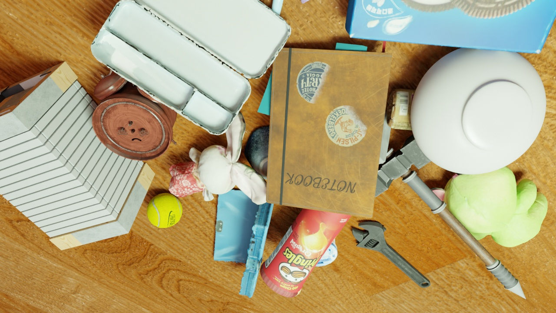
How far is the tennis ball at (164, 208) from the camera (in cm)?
76.3
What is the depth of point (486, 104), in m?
0.487
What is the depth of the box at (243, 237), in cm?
79.7
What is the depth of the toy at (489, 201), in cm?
68.0
